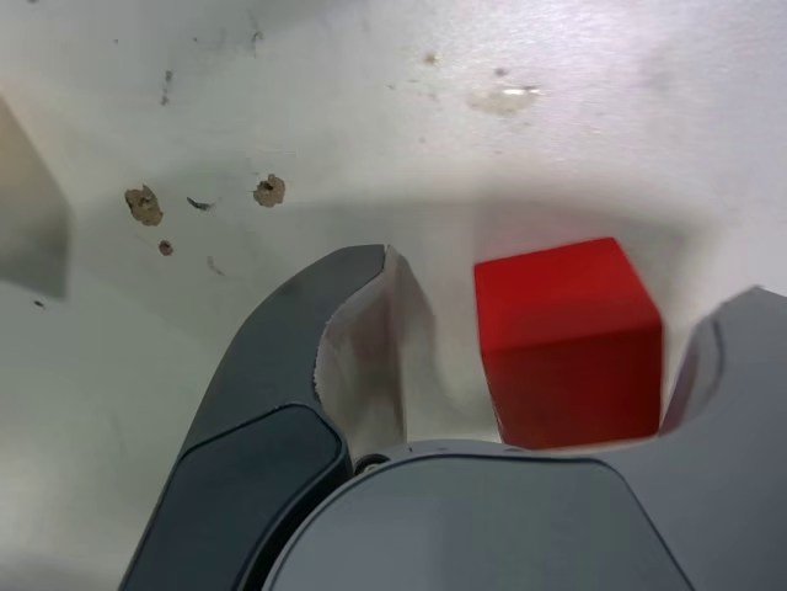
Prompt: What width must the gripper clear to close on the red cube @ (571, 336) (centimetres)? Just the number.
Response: 3.9

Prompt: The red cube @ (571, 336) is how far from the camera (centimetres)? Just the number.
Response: 10.6

